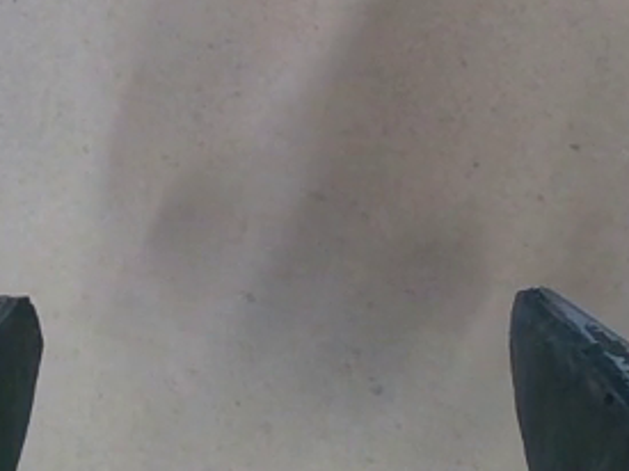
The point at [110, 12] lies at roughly 161 millimetres from the camera.
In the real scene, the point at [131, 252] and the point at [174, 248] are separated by 8 millimetres, point to point.
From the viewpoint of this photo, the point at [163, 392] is 190 millimetres away.
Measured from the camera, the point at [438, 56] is 155 millimetres away.
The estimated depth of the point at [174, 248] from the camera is 177 millimetres.
